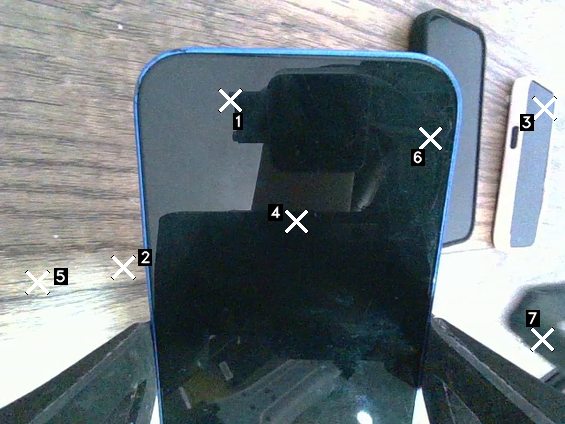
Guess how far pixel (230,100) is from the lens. 2.9 inches
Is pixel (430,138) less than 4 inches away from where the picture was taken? Yep
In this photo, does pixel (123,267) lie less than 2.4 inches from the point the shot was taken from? Nope
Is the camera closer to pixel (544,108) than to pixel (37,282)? Nope
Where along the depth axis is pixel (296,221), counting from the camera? 3.1 inches
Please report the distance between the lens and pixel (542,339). 4.1 inches
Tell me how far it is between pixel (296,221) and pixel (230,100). 1.2 inches
